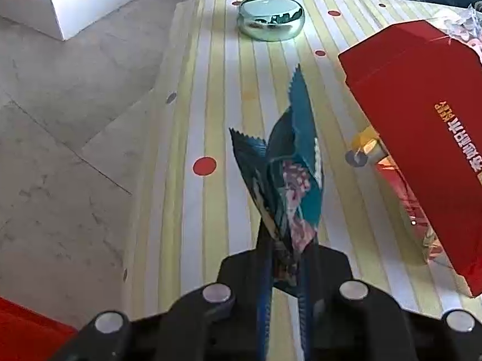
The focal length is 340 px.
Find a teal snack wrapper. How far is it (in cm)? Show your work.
Position in the image: (286, 181)
Edge pixels: (246, 187), (322, 172)
Size in the image = √((322 - 246)² + (187 - 172)²) = 77 px
Physical size ≈ 2.5 cm
Distance = focal length · physical size / size in the image = 340 · 2.5 / 77 = 11.0 cm
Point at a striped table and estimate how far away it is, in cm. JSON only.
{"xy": [217, 81], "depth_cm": 27.4}
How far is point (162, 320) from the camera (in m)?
0.068
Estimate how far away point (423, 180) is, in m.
0.168
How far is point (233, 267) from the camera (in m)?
0.092
